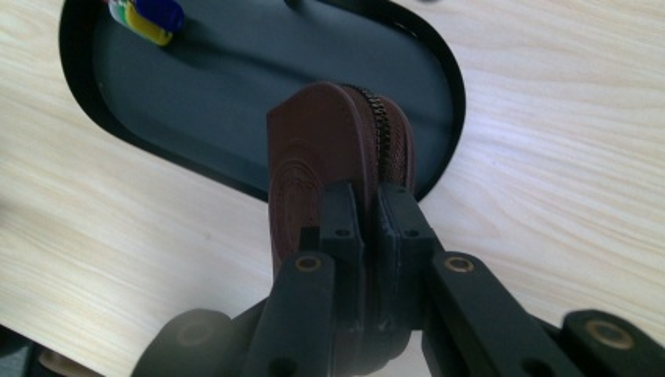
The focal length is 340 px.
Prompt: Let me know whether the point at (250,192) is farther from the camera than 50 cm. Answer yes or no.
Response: No

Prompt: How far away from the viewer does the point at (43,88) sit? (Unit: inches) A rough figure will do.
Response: ~11 in

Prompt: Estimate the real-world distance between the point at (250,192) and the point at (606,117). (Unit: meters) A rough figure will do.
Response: ~0.26 m

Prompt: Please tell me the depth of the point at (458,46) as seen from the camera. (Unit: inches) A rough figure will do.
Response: ~10 in

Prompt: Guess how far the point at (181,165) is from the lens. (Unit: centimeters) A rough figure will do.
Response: ~27 cm

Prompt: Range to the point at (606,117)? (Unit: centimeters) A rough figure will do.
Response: ~23 cm

